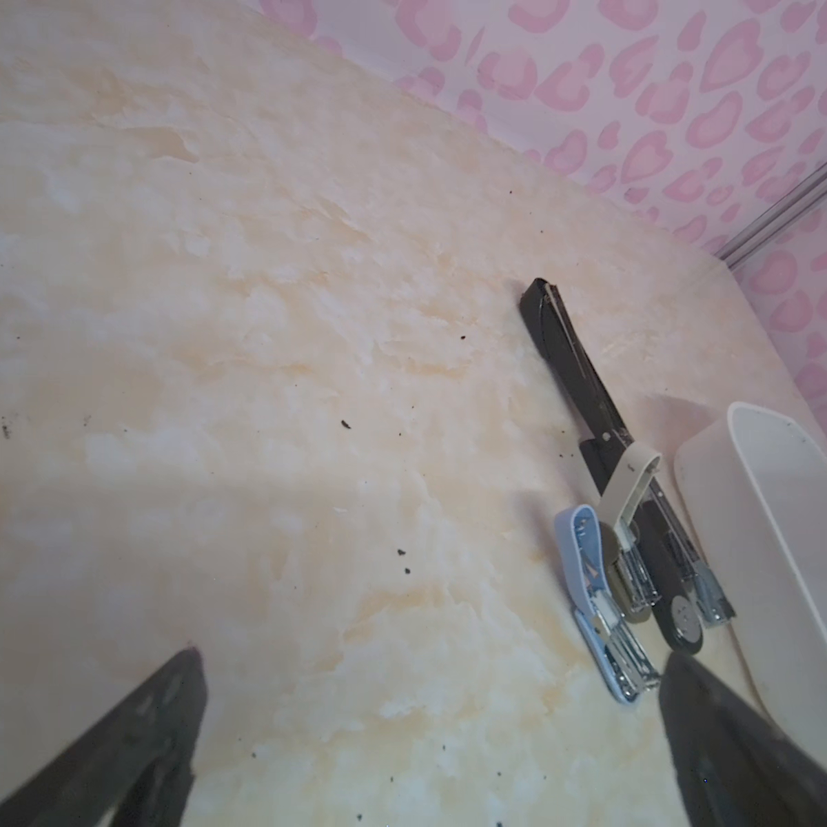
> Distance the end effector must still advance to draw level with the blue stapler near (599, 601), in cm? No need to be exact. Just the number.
14
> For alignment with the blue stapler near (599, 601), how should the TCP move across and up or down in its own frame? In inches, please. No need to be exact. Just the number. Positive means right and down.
(4, 5)
